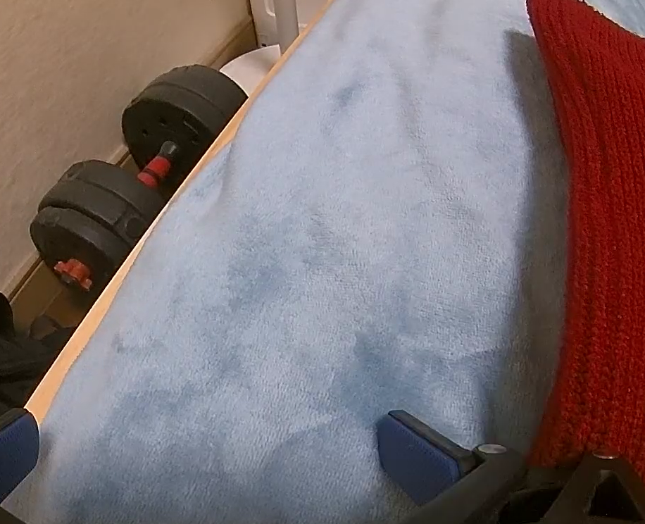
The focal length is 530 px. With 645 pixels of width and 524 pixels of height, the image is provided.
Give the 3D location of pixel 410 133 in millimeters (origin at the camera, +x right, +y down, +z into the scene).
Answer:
(44, -61, 246)

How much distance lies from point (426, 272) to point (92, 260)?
511mm

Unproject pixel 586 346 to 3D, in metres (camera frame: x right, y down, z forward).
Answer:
(0.070, 0.021, 0.124)

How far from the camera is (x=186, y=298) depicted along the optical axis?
0.19 meters

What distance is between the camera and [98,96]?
27.90 inches

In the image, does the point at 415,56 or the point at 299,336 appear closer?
the point at 299,336

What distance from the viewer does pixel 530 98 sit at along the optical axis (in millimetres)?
254

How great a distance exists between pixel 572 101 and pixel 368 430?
15.0 centimetres

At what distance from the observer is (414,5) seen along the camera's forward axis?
331 mm

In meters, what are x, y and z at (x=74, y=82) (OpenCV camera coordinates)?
(-0.338, -0.260, 0.654)

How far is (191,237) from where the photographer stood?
0.21 meters

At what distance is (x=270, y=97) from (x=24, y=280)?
545mm

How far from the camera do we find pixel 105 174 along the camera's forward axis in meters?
0.61

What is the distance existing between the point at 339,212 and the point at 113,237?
1.450 feet

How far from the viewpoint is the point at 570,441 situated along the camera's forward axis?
0.11 m

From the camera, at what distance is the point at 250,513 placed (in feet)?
0.45

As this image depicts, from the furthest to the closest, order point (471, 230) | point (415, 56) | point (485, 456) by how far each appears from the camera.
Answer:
point (415, 56) → point (471, 230) → point (485, 456)

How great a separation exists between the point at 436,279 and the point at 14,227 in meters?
0.63

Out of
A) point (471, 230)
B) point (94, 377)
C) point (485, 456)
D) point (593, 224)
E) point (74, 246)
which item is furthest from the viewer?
point (74, 246)

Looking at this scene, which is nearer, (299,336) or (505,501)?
(505,501)

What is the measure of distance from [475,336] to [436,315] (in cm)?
1.6

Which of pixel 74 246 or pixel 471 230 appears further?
pixel 74 246

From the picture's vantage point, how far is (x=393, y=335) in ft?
0.59
